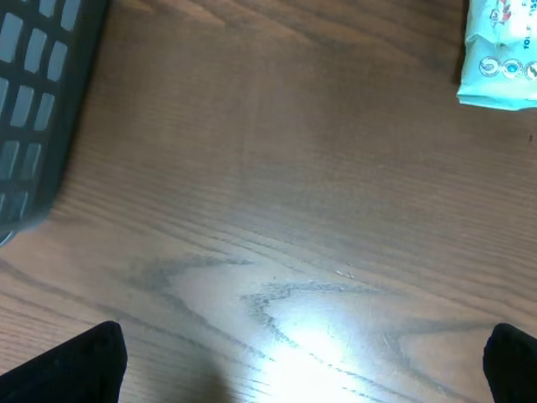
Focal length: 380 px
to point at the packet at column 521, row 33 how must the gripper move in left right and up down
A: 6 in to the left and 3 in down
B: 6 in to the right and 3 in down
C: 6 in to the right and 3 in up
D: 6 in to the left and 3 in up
C
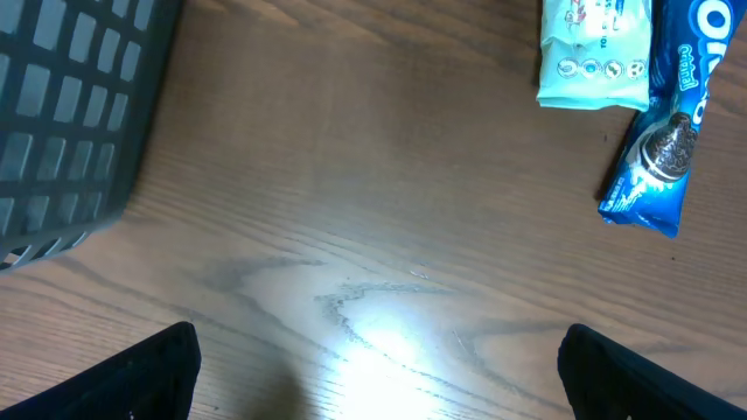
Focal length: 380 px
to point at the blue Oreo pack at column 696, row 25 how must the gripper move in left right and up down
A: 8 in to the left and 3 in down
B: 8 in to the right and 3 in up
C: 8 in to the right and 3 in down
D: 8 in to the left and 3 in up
B
